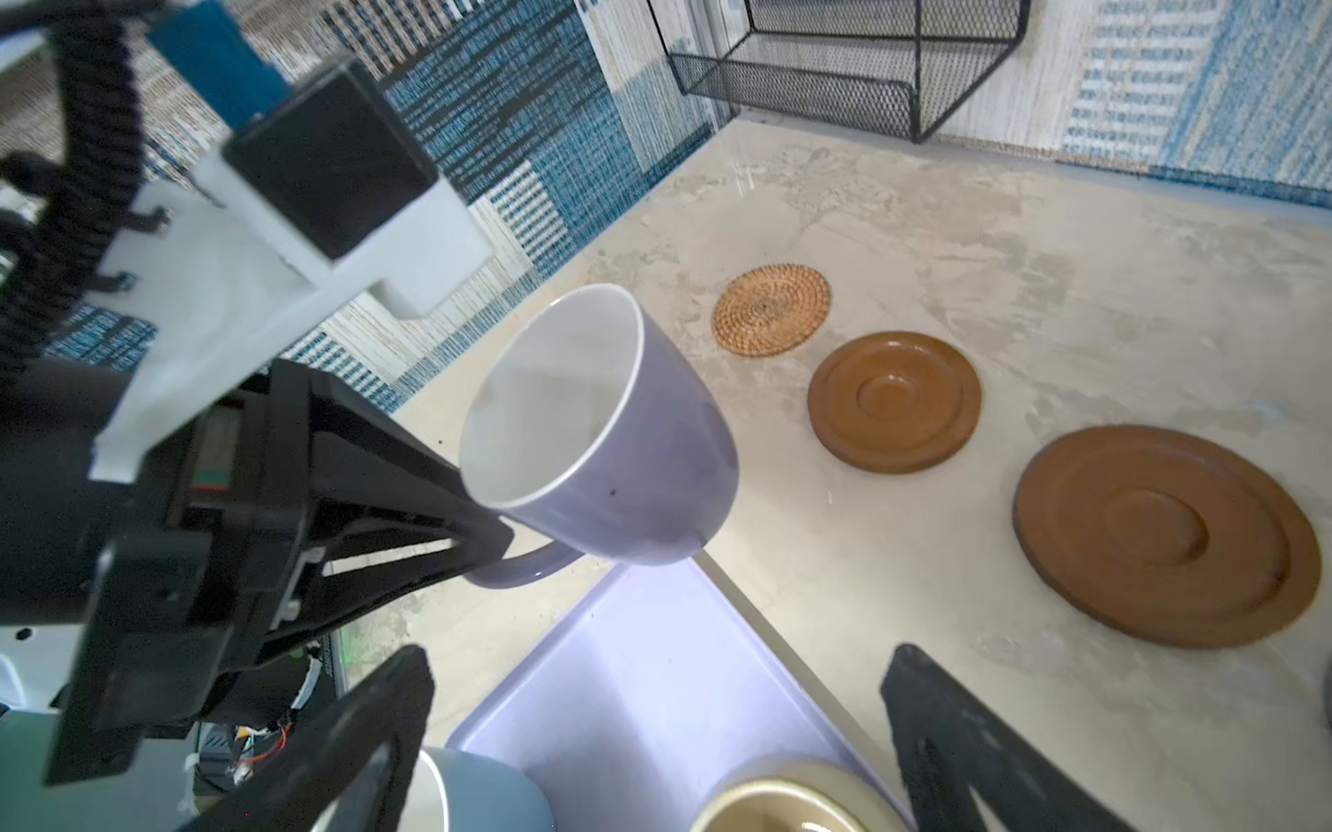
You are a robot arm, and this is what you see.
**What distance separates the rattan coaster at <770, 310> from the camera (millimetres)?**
approx. 427 mm

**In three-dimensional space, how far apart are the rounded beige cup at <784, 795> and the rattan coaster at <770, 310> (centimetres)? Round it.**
approx. 34 cm

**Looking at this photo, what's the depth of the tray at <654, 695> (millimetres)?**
approx. 292 mm

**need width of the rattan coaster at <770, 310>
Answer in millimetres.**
approx. 106 mm

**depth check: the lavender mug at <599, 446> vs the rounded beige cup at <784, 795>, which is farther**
the rounded beige cup

